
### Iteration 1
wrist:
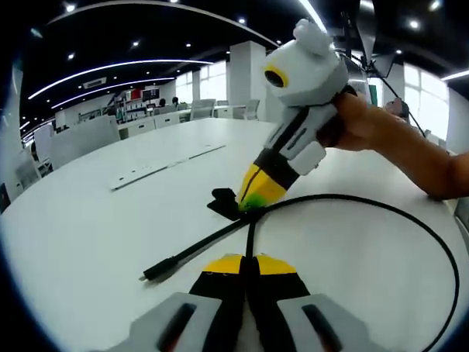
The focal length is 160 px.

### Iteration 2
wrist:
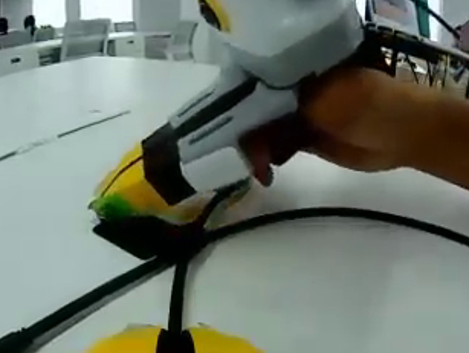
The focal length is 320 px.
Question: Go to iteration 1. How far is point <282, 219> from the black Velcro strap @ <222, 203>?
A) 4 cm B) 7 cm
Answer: B)

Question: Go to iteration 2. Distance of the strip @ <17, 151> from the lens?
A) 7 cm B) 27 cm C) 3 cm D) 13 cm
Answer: B)

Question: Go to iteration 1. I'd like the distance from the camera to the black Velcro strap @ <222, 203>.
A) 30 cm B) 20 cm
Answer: B)

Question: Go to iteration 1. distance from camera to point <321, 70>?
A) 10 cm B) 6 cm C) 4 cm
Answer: A)

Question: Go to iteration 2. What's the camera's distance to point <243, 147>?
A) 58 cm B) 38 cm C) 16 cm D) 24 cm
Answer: C)

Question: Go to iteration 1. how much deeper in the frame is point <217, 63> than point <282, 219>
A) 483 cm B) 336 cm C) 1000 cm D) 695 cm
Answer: A)

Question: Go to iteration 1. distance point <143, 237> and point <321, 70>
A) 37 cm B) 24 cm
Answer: B)

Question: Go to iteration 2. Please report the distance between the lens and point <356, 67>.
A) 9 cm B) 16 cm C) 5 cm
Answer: B)

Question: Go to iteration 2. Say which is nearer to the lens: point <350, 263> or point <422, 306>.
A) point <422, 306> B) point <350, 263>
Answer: A)

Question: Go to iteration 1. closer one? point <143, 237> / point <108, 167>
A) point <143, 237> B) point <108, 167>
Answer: A)

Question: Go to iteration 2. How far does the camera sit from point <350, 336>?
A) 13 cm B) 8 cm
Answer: A)

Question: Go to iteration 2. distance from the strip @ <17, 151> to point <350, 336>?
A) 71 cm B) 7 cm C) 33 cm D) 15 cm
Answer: C)

